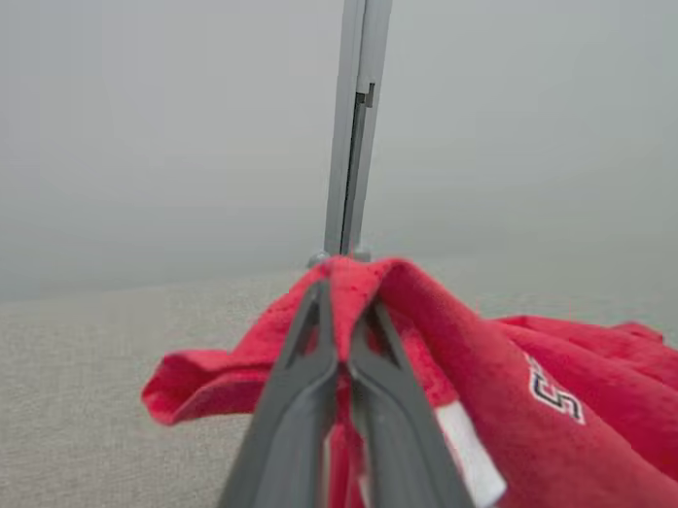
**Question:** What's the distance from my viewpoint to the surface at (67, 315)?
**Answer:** The camera is 342 millimeters from the surface at (67, 315).

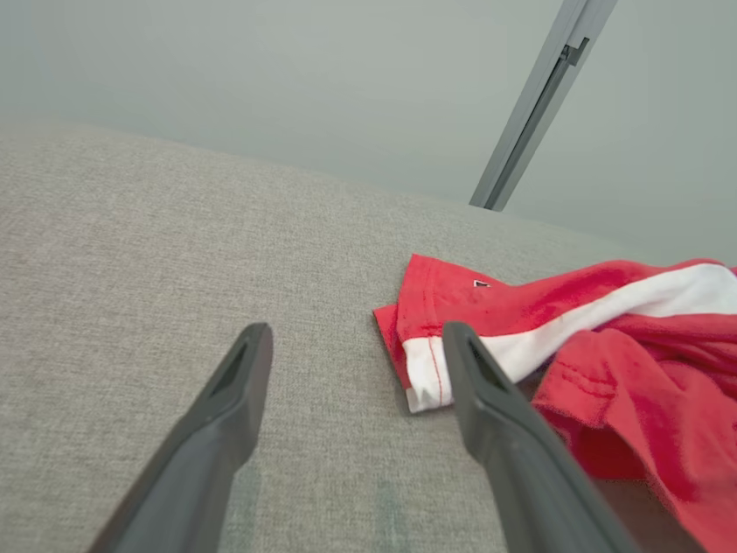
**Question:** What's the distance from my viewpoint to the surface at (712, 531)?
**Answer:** The camera is 139 millimeters from the surface at (712, 531).

